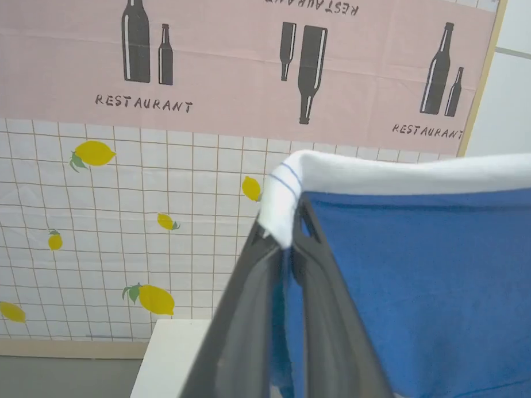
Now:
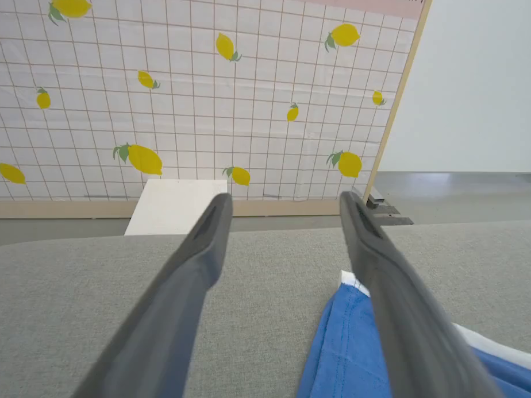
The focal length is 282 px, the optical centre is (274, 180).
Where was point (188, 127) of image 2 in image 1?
[206, 266]
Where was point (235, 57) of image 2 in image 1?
[261, 198]
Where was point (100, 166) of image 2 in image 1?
[107, 306]
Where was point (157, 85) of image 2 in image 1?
[176, 226]
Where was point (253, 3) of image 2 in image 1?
[282, 148]
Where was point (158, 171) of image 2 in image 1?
[169, 311]
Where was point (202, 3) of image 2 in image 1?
[230, 149]
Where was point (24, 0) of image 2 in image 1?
[47, 150]
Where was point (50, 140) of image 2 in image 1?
[57, 280]
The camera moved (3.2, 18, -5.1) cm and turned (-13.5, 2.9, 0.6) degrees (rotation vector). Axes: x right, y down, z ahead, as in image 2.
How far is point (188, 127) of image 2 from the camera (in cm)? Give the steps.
Match in image 1: (206, 266)
Lens distortion: small
With the camera's turn undone = (206, 266) rotated by (13.5, -2.9, -0.6) degrees = (194, 198)
Shift in y = 198 - 127 = 71 px
Pixels from centre = 198 - 180 = 18 px
Depth = (focal length × move down - pixels from centre × move ahead) / shift = (282 × 18 - 18 × (-5.1)) / 71 = (5076 - (-91.8)) / 71 = 5167.8 / 71 = 72.8 cm
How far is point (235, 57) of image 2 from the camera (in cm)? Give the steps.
Match in image 1: (261, 198)
Lens distortion: small
With the camera's turn undone = (261, 198) rotated by (13.5, -2.9, -0.6) degrees = (246, 131)
Shift in y = 131 - 57 = 74 px
Pixels from centre = 131 - 180 = -49 px
Depth = (focal length × move down - pixels from centre × move ahead) / shift = (282 × 18 - (-49) × (-5.1)) / 74 = (5076 - 249.9) / 74 = 4826.1 / 74 = 65.2 cm
